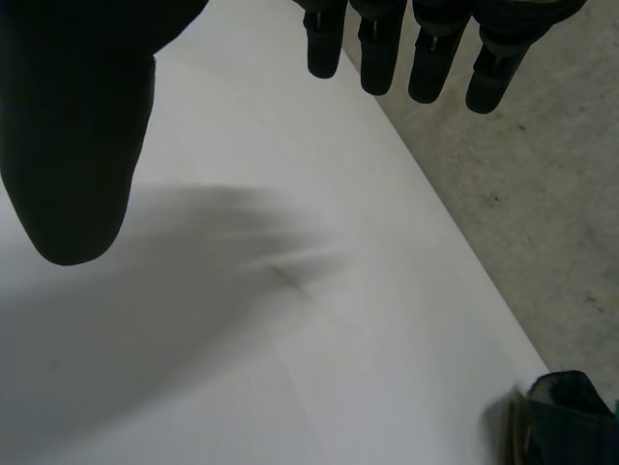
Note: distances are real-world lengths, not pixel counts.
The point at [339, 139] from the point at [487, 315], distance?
30.8cm
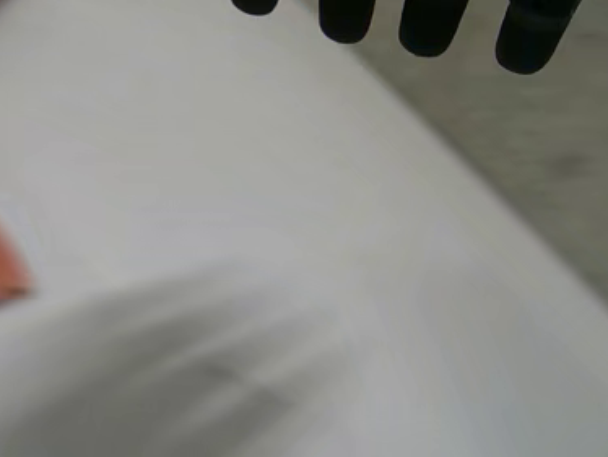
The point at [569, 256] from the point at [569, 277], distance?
2.3cm
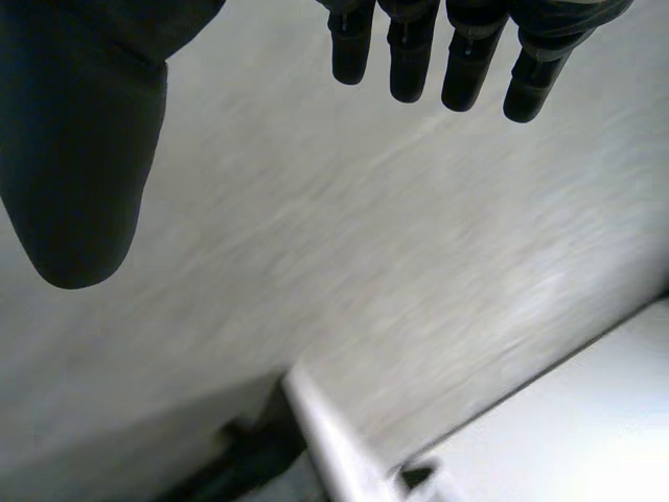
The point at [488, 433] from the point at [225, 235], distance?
140.9cm
